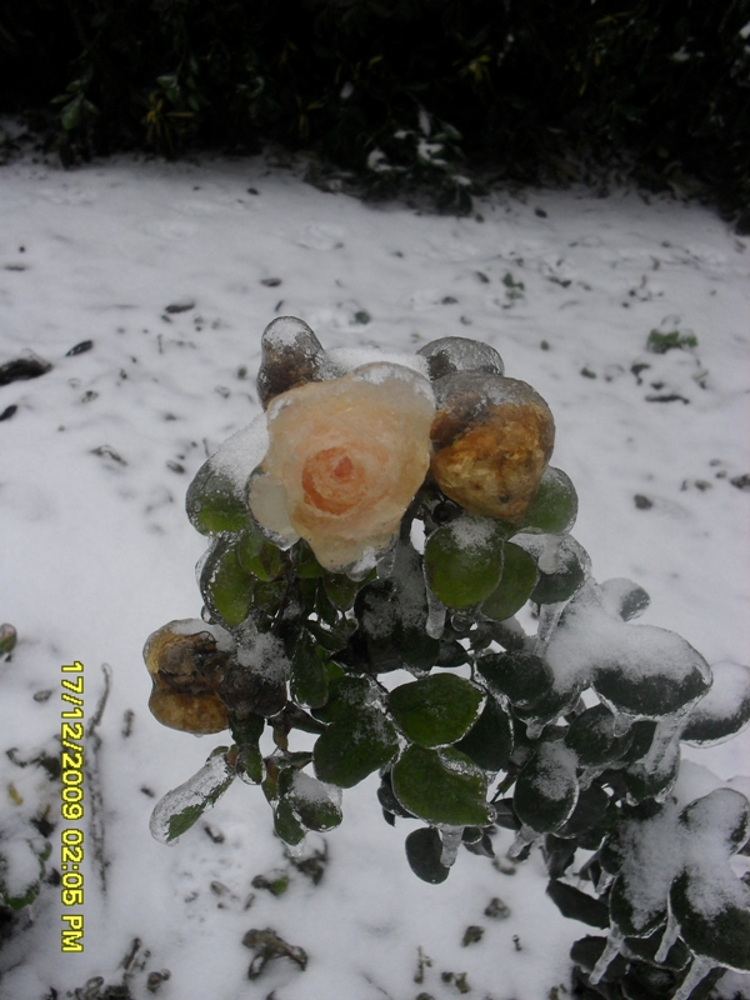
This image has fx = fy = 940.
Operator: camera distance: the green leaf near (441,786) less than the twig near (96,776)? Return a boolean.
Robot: true
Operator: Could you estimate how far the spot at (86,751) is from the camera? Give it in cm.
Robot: 65.9 cm
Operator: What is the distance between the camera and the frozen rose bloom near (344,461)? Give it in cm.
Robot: 28.1 cm
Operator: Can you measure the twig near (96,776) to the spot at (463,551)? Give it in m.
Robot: 0.438 m
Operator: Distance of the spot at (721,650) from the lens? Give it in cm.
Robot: 78.5 cm
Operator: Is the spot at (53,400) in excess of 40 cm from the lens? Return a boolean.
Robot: true
